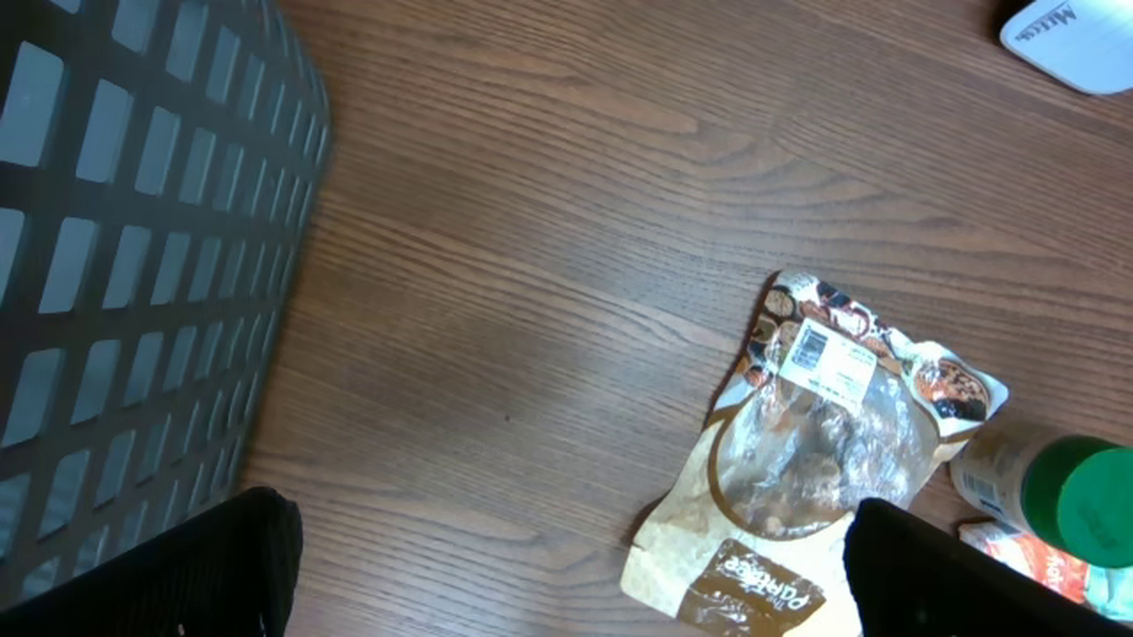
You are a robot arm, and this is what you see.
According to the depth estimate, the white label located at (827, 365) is 14 inches from the camera.
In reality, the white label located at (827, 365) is 2 inches wide.
